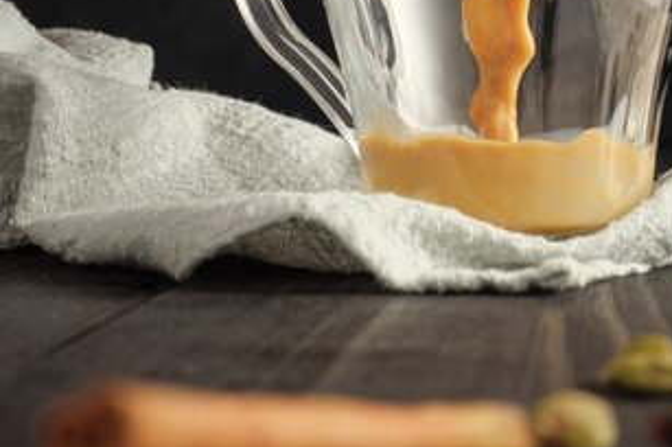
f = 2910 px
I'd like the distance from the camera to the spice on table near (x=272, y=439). Roughly 0.38 m
